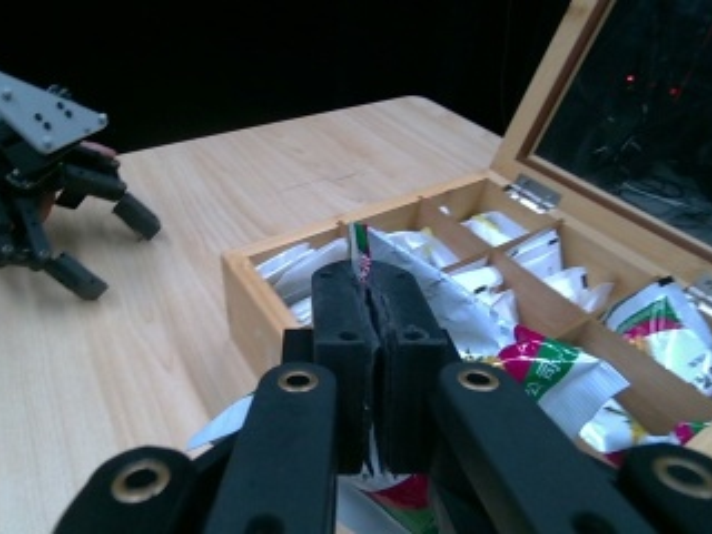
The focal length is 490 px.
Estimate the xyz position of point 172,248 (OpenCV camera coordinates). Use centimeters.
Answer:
(-15.7, -1.6, 40.3)

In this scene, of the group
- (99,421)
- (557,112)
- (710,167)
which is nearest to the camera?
(99,421)

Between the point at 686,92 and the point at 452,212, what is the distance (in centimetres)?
15.9

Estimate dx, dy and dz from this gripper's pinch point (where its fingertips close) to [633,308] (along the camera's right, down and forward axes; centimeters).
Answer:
(15.6, 1.7, 17.3)

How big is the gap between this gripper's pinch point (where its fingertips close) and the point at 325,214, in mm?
352

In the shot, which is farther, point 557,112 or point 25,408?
point 557,112

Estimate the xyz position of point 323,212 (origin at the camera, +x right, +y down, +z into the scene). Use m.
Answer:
(-0.032, -0.052, 0.461)

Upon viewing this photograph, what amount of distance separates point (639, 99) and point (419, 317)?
317 mm

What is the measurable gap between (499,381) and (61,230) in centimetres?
44.1

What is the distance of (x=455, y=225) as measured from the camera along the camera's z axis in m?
0.334

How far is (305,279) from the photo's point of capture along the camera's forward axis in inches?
11.69

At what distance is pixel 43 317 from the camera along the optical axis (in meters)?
0.331

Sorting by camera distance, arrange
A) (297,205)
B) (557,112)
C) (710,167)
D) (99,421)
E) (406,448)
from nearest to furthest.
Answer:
(406,448) → (99,421) → (710,167) → (557,112) → (297,205)

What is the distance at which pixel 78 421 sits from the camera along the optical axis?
0.271m

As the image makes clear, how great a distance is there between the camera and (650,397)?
0.830 feet

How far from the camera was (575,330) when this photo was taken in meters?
0.265

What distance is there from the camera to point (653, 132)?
1.051 feet

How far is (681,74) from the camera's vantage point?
12.02 inches

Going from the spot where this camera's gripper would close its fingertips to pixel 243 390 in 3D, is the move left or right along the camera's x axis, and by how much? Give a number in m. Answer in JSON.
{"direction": "left", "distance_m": 0.071}

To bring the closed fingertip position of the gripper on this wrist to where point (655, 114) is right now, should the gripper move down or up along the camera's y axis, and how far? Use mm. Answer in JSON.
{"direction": "up", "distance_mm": 103}

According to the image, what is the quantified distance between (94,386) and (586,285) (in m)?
0.331

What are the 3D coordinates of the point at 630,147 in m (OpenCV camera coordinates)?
(0.179, -0.078, 0.330)

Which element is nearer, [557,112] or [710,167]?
[710,167]

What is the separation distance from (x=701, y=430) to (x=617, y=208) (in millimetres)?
159

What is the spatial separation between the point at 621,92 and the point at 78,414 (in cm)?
39.9

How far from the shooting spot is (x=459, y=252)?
1.094ft
